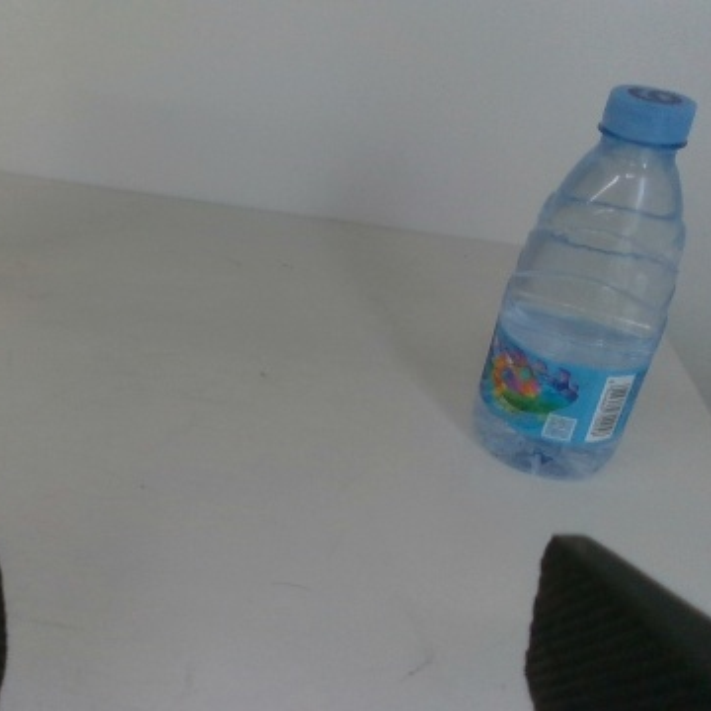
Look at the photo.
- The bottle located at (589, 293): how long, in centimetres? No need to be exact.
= 17
